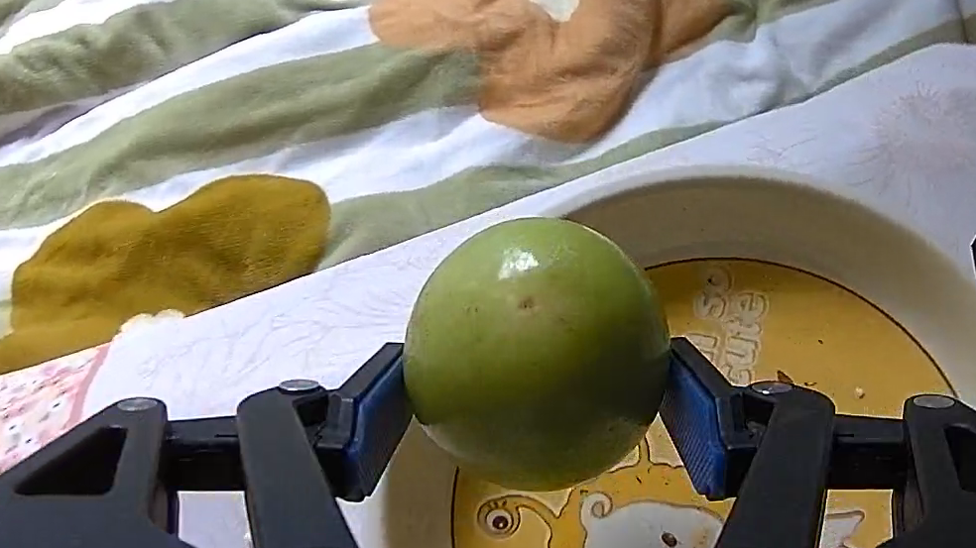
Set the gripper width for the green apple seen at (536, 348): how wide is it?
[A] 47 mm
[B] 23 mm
[A] 47 mm
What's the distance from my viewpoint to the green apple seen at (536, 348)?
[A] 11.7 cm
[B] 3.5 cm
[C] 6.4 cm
[A] 11.7 cm
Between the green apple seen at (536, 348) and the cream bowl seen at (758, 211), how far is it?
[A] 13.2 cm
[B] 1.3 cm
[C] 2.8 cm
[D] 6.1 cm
[A] 13.2 cm
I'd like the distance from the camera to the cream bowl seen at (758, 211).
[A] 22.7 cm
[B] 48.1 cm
[A] 22.7 cm
